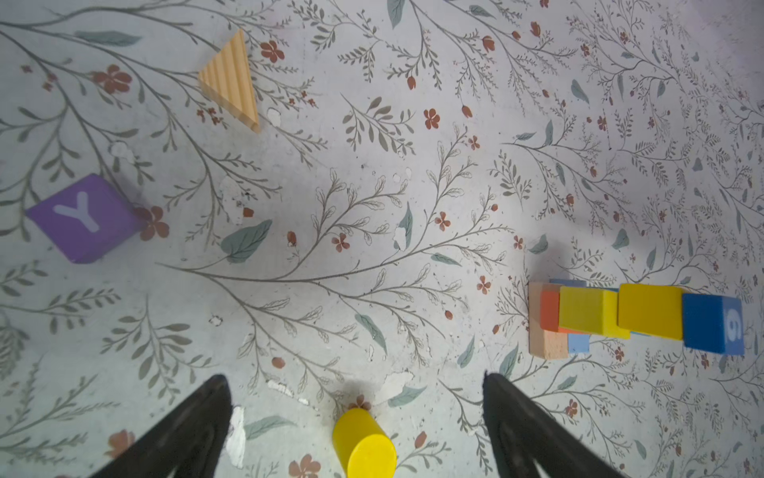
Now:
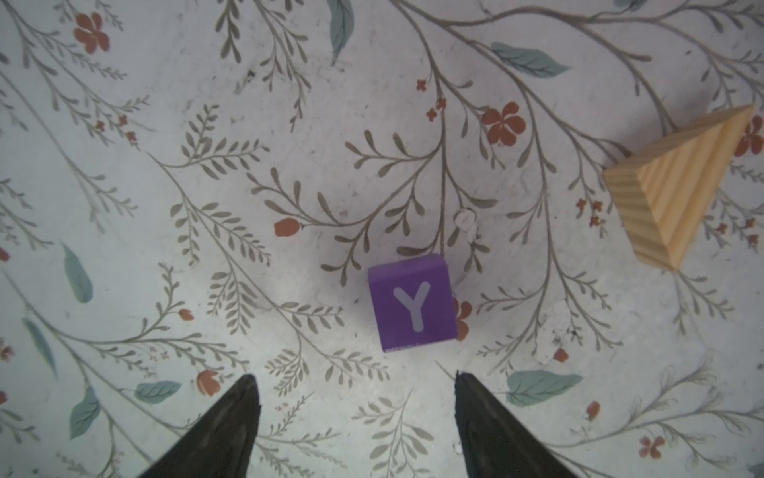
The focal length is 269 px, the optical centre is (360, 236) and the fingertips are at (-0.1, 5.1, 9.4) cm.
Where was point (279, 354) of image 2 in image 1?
out of view
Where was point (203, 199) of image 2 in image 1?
out of view
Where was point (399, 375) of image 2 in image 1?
[128, 290]
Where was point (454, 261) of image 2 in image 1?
[127, 181]
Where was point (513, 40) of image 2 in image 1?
[91, 28]
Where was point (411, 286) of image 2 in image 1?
[70, 200]
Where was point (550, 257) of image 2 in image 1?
[199, 152]
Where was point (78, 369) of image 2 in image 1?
out of view
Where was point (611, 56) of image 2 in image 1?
[166, 26]
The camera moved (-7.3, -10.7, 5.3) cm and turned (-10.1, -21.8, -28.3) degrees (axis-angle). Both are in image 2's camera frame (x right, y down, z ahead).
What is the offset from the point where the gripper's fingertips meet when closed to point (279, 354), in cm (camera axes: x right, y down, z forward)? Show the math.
In image 1: out of view, so can't triangulate
Depth ≈ 12.3 cm
Right of the camera ≈ -3.7 cm
Down from the camera ≈ 5.0 cm
From the fingertips = (right, down, depth) − fingertips = (-3.7, 5.0, 12.3) − (-0.1, 5.1, 9.4) = (-3.6, -0.1, 2.9) cm
Between the fingers? no
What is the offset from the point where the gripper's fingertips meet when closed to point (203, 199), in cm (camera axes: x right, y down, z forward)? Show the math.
In image 1: out of view, so can't triangulate
Depth ≈ 11.3 cm
Right of the camera ≈ -6.5 cm
Down from the camera ≈ -1.4 cm
From the fingertips = (right, down, depth) − fingertips = (-6.5, -1.4, 11.3) − (-0.1, 5.1, 9.4) = (-6.4, -6.5, 1.9) cm
Between the fingers? no
